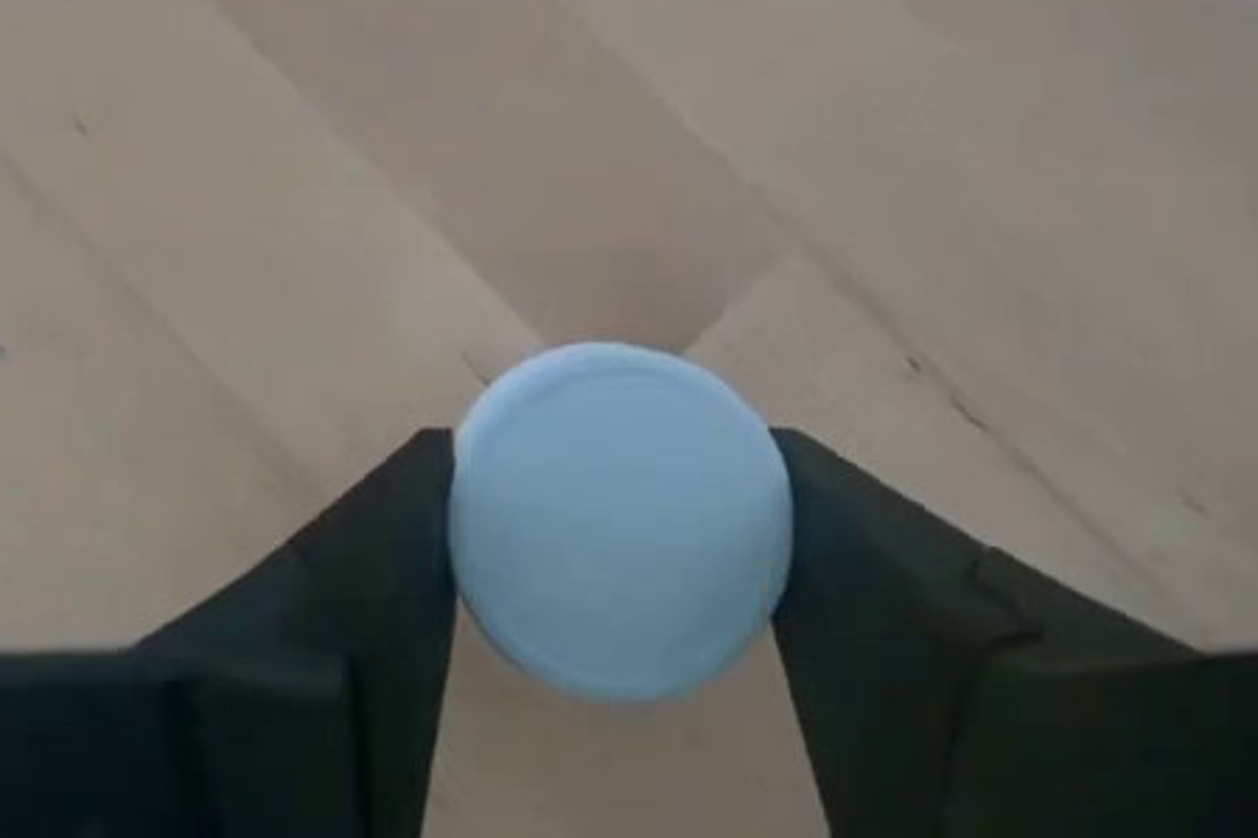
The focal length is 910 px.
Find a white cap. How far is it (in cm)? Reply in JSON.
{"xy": [623, 511], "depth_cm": 9.0}
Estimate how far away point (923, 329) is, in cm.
16.5
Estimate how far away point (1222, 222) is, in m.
0.166
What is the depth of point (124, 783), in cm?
3.6
